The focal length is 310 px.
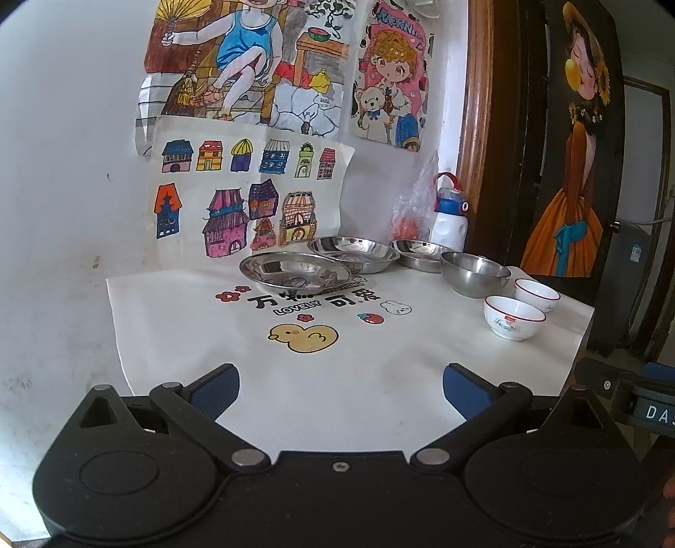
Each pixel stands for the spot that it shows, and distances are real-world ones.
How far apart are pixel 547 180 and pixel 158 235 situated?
1.150 meters

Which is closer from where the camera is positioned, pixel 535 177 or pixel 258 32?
pixel 258 32

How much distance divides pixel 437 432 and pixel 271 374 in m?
0.146

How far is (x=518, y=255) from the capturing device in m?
0.972

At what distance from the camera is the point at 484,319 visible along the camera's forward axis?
0.415 meters

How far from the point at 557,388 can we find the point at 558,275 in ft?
3.525

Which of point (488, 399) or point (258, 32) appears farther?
point (258, 32)

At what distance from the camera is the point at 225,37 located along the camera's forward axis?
34.4 centimetres

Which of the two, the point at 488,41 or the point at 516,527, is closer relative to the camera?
the point at 516,527

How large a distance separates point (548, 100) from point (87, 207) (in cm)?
128.3

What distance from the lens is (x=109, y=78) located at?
26.6 centimetres

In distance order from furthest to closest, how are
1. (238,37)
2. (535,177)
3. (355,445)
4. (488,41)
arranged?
(535,177) → (488,41) → (238,37) → (355,445)

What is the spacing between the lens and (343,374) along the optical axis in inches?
10.87

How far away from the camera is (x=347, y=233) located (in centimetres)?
68.1

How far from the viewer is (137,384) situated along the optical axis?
214mm

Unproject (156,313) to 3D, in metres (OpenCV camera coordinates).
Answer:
(-0.214, 0.027, 0.322)

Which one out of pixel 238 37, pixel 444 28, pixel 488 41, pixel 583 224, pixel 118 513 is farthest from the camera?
pixel 583 224

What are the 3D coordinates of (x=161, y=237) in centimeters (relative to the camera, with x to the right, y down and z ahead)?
(-27.2, -8.1, 41.9)

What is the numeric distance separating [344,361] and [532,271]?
40.66 inches

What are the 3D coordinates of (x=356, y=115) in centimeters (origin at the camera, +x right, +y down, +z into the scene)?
(3.3, -35.8, 57.6)

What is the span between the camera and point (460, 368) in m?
0.126

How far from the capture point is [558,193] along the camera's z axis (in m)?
0.923

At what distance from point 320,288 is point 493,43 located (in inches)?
32.04
